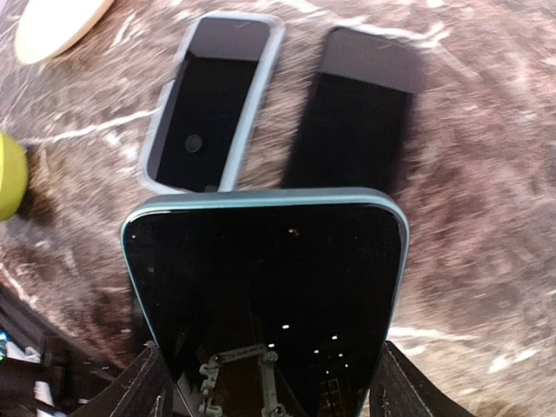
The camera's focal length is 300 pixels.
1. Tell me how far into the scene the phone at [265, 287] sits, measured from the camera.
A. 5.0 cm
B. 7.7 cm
B.
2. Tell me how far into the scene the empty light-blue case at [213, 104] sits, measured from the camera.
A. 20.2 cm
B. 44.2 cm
A.
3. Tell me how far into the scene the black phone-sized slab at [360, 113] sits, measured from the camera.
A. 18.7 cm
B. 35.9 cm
A.
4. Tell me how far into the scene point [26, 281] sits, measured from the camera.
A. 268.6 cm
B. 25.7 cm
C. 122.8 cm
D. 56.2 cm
B.
